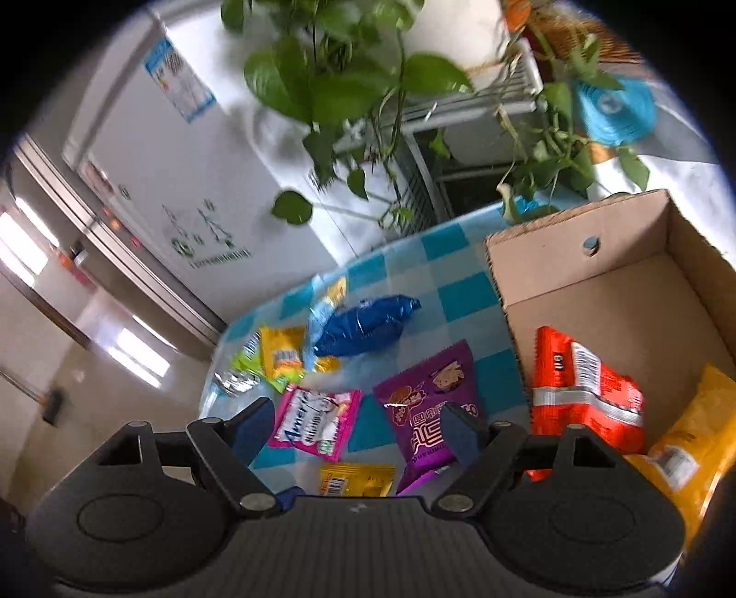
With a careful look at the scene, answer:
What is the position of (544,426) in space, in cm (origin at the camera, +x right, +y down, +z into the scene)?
(9.7, 5.8, 15.1)

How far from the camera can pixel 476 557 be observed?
0.040 metres

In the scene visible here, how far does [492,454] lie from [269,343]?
1.067ft

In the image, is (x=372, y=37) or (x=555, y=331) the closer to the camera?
(x=555, y=331)

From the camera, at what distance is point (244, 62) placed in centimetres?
31.1

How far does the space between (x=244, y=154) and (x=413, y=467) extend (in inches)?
14.57

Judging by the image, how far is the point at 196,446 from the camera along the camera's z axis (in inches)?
2.89

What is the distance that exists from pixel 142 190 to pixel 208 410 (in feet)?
1.300

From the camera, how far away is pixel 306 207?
34.2cm

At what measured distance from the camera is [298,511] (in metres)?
0.052

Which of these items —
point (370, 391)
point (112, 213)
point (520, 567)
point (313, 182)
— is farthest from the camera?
point (112, 213)

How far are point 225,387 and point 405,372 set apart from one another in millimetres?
223

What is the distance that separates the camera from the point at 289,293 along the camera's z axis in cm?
51.0

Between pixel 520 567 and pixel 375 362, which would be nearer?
pixel 520 567

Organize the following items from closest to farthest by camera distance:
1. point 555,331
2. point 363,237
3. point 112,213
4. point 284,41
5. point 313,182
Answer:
point 555,331
point 284,41
point 313,182
point 363,237
point 112,213

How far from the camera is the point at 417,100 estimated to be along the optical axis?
299 mm

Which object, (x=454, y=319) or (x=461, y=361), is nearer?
(x=461, y=361)

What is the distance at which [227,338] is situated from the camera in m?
0.516

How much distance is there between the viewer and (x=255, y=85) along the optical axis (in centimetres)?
23.3

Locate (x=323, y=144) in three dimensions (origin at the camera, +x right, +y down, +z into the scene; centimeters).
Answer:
(-3.7, -18.6, 34.1)

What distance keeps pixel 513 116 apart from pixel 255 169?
294mm

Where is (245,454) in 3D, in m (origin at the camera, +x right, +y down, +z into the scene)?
(-0.036, 0.045, 0.099)

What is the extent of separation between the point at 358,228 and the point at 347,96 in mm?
266
